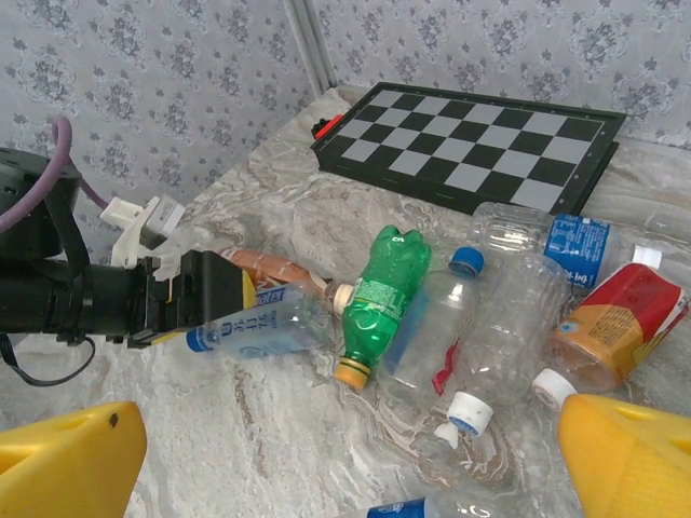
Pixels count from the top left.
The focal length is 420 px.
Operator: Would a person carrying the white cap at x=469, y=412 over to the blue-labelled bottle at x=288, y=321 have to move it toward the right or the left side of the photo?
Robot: Left.
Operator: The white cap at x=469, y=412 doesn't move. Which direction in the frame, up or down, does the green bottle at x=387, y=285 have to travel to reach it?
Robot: Down.
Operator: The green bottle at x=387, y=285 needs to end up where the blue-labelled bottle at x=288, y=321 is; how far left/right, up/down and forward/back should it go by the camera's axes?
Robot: Left: 9.2 centimetres, down: 3.4 centimetres, forward: 0.5 centimetres.
